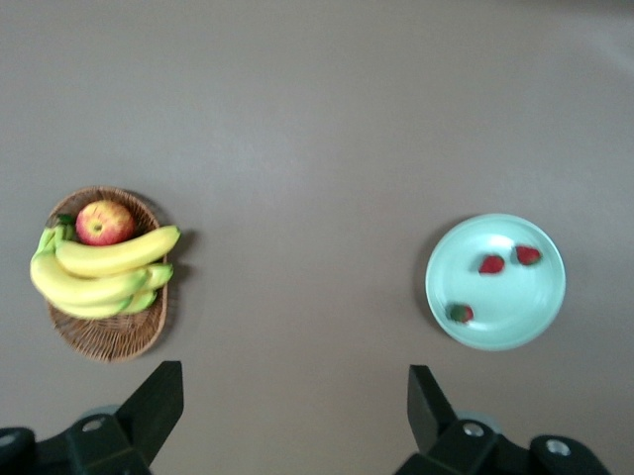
Find the depth of pixel 434,201. Report lengths in inches.
22.7

Please report the distance between the lens and pixel 297,91. Report lengths in inches.
22.6

i need the depth for the berries at 491,265
Report lengths in inches.
21.7

